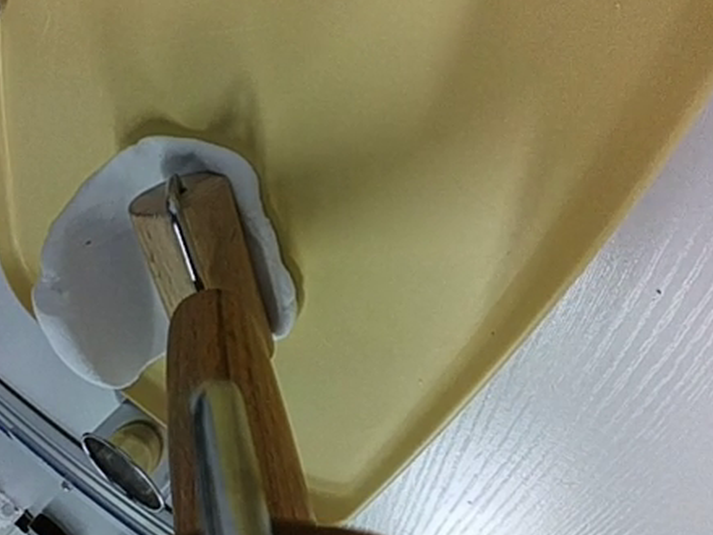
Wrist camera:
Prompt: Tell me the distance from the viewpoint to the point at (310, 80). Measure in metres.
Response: 0.132 metres

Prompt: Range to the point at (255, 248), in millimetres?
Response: 157 millimetres

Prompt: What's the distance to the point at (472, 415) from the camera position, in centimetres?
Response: 17.1 centimetres

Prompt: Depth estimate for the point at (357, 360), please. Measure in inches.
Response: 7.1 inches

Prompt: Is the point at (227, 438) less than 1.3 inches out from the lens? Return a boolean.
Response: False

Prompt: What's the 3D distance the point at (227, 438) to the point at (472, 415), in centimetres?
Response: 11.1 centimetres

